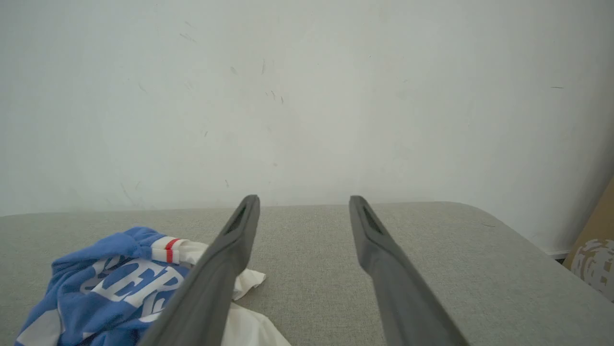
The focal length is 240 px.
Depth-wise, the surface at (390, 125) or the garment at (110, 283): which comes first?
The garment at (110, 283), I think.

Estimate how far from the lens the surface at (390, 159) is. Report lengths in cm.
Its depth is about 58.6 cm.

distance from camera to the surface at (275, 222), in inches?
Looks like 16.1 in.

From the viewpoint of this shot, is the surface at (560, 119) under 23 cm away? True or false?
False.

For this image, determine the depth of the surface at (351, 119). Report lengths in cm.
It's roughly 54.3 cm from the lens.

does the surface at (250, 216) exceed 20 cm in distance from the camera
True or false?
False.

